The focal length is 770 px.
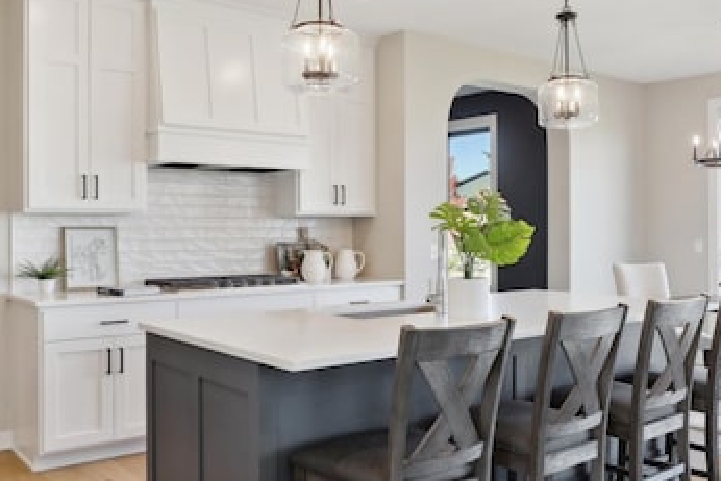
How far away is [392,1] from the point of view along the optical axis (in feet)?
16.1

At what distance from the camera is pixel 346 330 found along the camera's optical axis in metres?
2.77

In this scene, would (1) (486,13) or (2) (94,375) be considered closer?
(2) (94,375)

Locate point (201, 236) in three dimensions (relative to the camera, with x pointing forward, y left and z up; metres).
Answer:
(5.29, 1.08, 0.03)

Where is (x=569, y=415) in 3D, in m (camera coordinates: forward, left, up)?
(2.57, -0.71, -0.59)

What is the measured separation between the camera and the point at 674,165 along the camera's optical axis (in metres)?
7.39

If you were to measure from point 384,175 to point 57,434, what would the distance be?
2.88 meters

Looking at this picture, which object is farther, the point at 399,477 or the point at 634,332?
the point at 634,332

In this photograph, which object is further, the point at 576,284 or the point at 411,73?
the point at 576,284

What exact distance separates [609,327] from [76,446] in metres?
2.93

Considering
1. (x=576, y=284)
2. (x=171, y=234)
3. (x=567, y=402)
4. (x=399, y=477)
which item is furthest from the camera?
(x=576, y=284)

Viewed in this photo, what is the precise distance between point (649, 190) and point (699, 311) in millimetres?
4956

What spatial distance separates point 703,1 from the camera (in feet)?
16.0

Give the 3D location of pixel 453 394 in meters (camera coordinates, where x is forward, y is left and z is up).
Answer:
(2.19, -0.27, -0.44)

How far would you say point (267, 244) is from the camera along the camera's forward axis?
18.4 feet

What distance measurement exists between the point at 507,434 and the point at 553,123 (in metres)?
2.09

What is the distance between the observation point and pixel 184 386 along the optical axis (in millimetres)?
2810

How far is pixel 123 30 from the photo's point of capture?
4.62 metres

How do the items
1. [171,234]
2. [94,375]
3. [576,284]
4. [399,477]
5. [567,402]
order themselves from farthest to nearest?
[576,284]
[171,234]
[94,375]
[567,402]
[399,477]

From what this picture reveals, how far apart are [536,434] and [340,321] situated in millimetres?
900

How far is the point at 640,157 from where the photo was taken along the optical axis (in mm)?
7615

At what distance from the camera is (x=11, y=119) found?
14.6 ft

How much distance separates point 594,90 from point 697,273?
3824 millimetres
